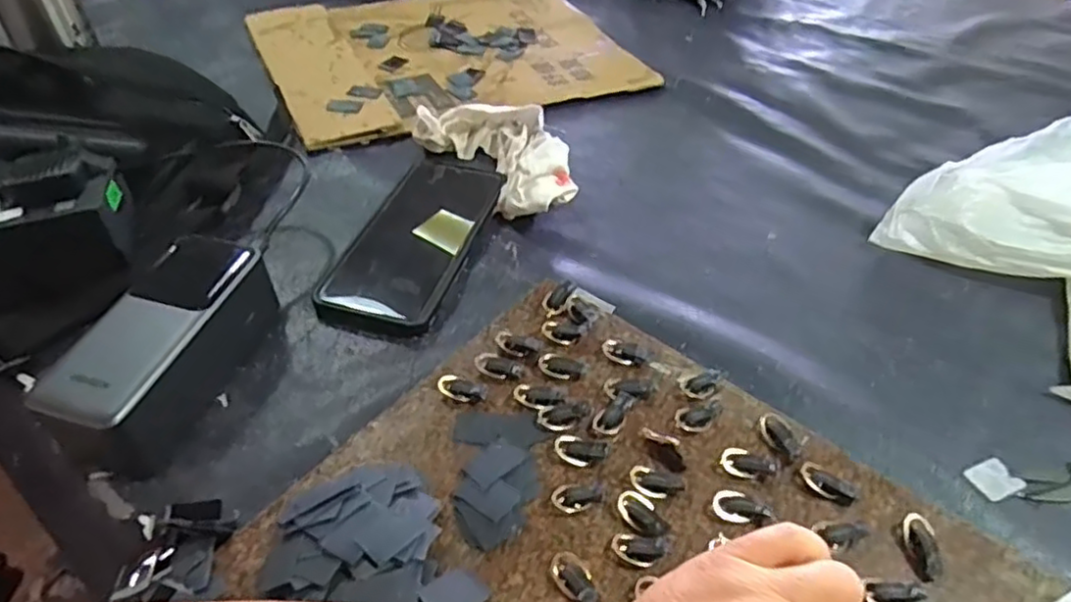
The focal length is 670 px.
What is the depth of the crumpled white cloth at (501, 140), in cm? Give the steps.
Edge pixels: (419, 144), (567, 144)
Actual size ≈ 11.2 cm
Size in pixels = 567 − 419 = 148 px
Depth = focal length × actual size / size in pixels = 670 × 11.2 / 148 = 50.7 cm
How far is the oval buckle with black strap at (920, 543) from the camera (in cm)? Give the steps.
Edge pixels: (909, 512), (929, 582)
Actual size ≈ 3.2 cm
Size in pixels = √((929 − 909)² + (582 − 512)²) = 73 px
Depth = focal length × actual size / size in pixels = 670 × 3.2 / 73 = 29.4 cm
